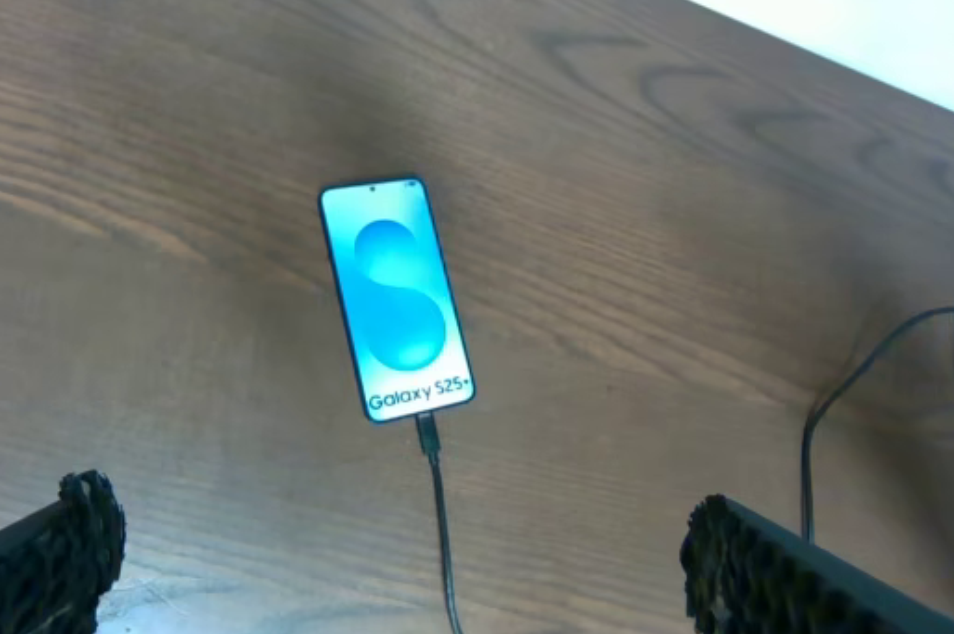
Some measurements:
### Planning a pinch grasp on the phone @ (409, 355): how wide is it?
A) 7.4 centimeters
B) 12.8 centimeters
A

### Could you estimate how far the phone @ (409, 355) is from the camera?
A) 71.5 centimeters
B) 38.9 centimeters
B

